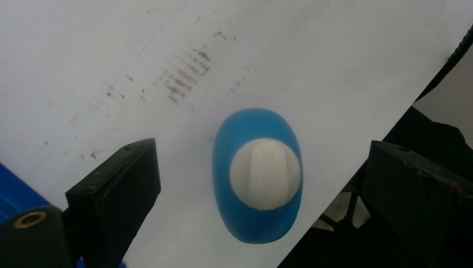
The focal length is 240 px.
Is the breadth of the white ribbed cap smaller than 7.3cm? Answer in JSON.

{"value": true}

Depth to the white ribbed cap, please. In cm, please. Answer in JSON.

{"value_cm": 10.2}

